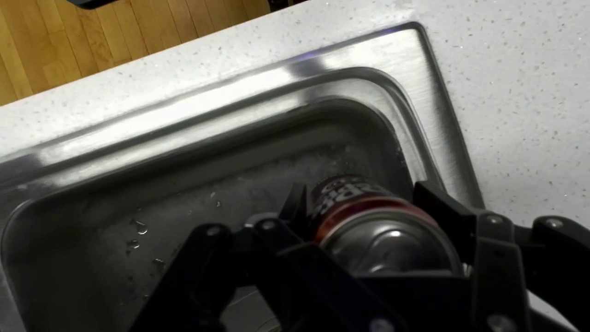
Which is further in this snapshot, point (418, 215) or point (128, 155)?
point (128, 155)

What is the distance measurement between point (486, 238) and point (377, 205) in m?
0.035

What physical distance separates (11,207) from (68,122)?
7.9 centimetres

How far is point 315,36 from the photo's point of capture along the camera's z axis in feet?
0.919

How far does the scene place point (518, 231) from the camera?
0.119m

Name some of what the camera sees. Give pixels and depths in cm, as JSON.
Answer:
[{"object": "can", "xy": [387, 234], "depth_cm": 11.8}]

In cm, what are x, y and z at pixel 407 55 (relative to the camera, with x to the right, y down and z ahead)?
(8.8, -8.8, 26.9)

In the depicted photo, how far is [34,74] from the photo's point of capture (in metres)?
1.210

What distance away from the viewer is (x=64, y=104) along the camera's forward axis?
0.287 meters

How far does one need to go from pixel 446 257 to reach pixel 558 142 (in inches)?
9.66

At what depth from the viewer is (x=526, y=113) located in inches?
11.22

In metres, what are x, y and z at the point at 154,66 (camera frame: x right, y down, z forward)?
(-0.120, -0.084, 0.284)

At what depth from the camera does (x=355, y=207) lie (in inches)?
4.84

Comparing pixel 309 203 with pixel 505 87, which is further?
pixel 505 87

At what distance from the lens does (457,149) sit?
27.6cm

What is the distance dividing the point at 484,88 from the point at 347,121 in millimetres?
116

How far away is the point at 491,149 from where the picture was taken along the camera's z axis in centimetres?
28.6
